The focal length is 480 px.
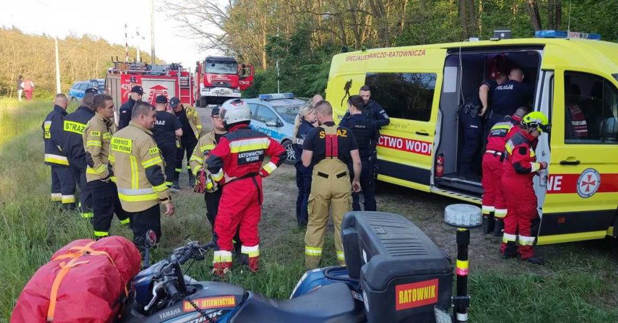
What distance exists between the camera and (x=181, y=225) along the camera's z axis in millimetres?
6036

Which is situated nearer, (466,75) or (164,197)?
(164,197)

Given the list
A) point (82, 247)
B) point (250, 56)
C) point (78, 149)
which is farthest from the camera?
point (250, 56)

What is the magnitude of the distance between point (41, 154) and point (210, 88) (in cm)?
1490

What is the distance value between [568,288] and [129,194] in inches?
163

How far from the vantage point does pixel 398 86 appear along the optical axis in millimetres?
7175

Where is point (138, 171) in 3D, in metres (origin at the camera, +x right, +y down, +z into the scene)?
(-1.67, 0.10, 4.66)

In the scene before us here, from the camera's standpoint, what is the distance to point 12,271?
4.19m

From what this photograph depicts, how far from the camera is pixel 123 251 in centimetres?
268

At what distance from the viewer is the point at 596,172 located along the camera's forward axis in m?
4.86

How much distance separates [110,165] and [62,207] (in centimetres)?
172

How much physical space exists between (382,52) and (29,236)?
5.44 m

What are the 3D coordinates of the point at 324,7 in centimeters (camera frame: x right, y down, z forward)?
(66, -679, 2121)

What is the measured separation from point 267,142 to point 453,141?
3543mm

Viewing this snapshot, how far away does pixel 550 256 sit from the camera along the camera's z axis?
5254 millimetres

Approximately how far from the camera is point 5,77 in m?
27.6

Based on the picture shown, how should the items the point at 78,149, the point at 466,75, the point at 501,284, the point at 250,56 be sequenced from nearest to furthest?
the point at 501,284 < the point at 78,149 < the point at 466,75 < the point at 250,56

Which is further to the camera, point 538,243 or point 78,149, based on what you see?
point 78,149

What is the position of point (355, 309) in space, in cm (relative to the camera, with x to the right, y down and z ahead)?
(23, 73, 237)

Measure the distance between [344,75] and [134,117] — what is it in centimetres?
458

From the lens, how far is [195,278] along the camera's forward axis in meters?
4.36

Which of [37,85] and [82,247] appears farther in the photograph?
[37,85]

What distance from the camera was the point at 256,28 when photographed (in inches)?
1108
